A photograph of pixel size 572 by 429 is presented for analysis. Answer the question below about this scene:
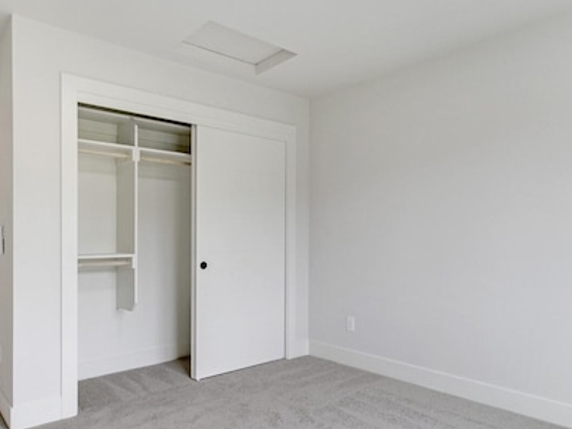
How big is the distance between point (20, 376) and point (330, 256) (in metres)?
2.64

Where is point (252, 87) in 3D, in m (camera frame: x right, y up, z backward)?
(-0.30, 1.11, -4.03)

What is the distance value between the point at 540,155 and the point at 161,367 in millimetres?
3374

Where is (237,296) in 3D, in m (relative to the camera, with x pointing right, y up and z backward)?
(-0.43, -0.73, -3.89)

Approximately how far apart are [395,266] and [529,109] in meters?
1.49

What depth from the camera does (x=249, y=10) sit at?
109 inches

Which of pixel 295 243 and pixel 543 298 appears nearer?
pixel 543 298

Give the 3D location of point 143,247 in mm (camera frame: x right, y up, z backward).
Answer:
(-1275, -304, -3983)

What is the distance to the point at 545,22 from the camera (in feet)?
9.42

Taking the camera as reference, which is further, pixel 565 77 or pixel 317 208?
pixel 317 208

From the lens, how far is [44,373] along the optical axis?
2.74 metres

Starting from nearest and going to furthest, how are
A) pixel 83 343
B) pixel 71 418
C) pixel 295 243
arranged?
1. pixel 71 418
2. pixel 83 343
3. pixel 295 243

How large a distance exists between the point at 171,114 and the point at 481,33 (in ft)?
7.42

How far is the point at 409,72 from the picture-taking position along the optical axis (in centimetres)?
365

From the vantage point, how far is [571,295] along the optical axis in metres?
2.68

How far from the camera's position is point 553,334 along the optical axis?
274 centimetres

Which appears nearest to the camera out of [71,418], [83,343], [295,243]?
[71,418]

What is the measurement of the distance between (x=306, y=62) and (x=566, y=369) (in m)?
2.78

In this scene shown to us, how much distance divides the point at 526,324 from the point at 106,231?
329 cm

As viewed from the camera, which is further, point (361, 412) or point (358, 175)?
point (358, 175)

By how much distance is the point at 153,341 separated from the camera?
157 inches

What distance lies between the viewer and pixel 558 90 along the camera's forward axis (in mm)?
2803

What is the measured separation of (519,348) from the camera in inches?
114
